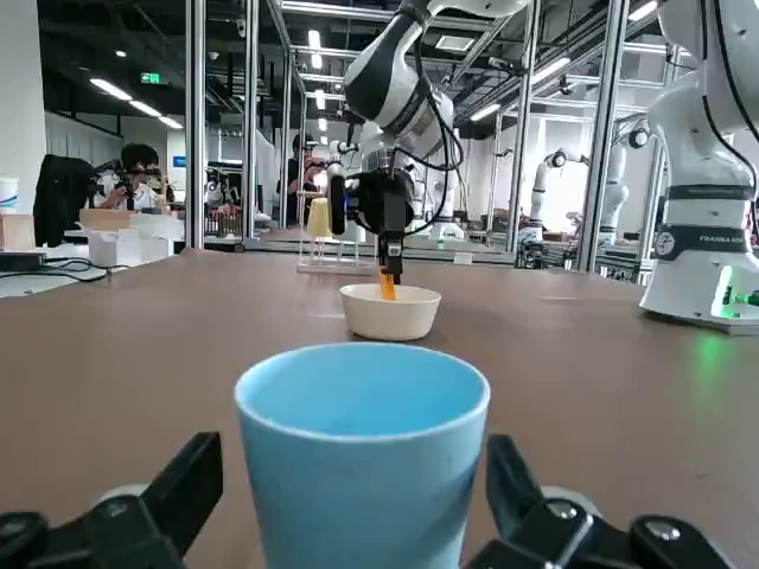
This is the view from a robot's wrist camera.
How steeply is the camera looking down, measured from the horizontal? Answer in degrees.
9
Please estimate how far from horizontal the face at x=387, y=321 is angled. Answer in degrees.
81
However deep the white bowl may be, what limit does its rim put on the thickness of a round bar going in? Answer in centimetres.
10
